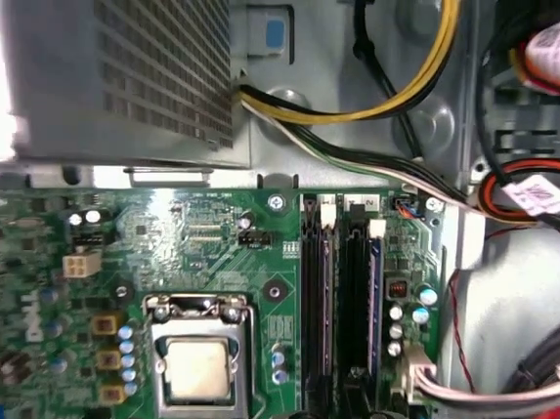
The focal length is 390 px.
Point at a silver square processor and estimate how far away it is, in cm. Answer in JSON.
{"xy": [198, 361], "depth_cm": 19.0}
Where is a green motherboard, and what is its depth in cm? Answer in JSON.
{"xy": [152, 321], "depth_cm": 18.8}
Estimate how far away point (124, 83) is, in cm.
6.2
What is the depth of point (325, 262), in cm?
17.6
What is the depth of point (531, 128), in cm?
18.1
